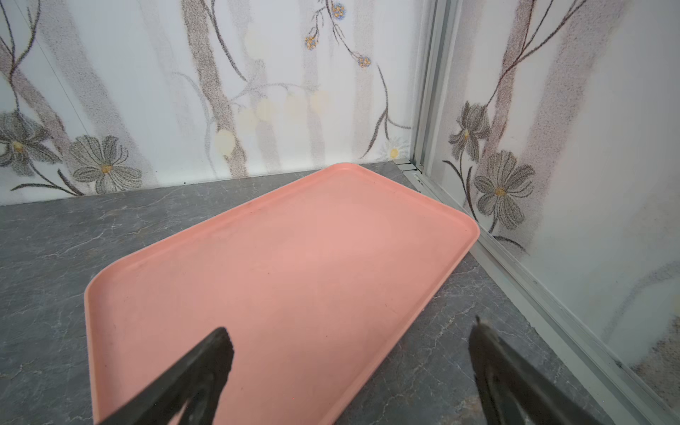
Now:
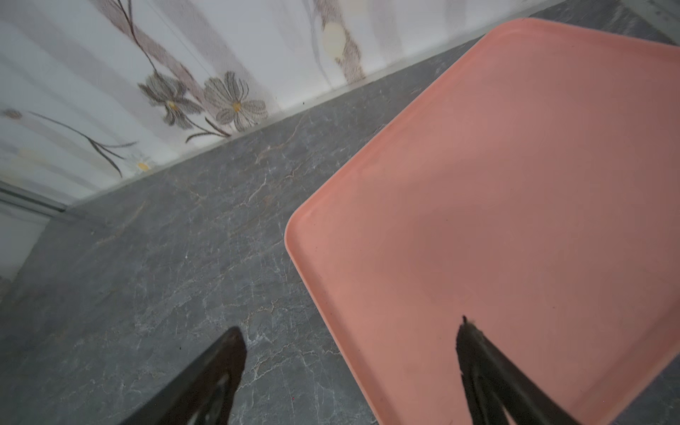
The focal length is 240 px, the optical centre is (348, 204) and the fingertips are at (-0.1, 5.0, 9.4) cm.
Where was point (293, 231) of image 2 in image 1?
[106, 281]
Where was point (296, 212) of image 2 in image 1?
[119, 261]
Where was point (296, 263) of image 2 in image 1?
[89, 314]
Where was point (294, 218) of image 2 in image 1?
[113, 266]
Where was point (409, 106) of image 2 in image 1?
[268, 193]
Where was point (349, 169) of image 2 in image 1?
[199, 230]
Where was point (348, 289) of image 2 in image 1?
[143, 338]
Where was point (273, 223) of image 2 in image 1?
[84, 275]
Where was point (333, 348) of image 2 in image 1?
[85, 413]
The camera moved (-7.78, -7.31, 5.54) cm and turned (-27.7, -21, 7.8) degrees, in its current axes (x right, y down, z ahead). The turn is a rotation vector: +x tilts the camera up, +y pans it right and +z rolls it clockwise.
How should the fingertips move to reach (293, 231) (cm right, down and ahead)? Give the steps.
Same point in image 1: (106, 281)
Lens distortion: small
With the camera's turn undone = (106, 281) rotated by (27.7, 21, -7.8) degrees = (249, 176)
Shift in y = 176 − 231 = -55 px
Pixels from centre = 176 − 204 = -28 px
Depth = (focal length × move down − pixels from centre × move ahead) ÷ shift = (240 × (-7.31) − (-28) × 5.54) ÷ (-55) = (-1754.4 − (-155.12)) ÷ (-55) = -1599.28 ÷ (-55) = 29.1 cm
Right of the camera ≈ -6.7 cm
Down from the camera ≈ 3.1 cm
From the fingertips = (right, down, depth) − fingertips = (-6.7, 3.1, 29.1) − (-0.1, 5.0, 9.4) = (-6.6, -1.9, 19.7) cm
Between the fingers? no
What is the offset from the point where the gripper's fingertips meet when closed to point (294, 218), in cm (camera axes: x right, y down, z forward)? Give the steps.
Same point in image 1: (113, 266)
Lens distortion: small
With the camera's turn undone = (113, 266) rotated by (27.7, 21, -7.8) degrees = (248, 165)
Shift in y = 165 − 218 = -53 px
Pixels from centre = 165 − 204 = -39 px
Depth = (focal length × move down − pixels from centre × move ahead) ÷ shift = (240 × (-7.31) − (-39) × 5.54) ÷ (-53) = (-1754.4 − (-216.06)) ÷ (-53) = -1538.34 ÷ (-53) = 29.0 cm
Right of the camera = (x − centre x) × depth ÷ focal length = (294 − 348) × 29.0 ÷ 240 = -6.5 cm
Down from the camera = (y − centre y) × depth ÷ focal length = (218 − 204) × 29.0 ÷ 240 = 1.7 cm
From the fingertips = (right, down, depth) − fingertips = (-6.5, 1.7, 29.0) − (-0.1, 5.0, 9.4) = (-6.4, -3.3, 19.6) cm
Between the fingers? no
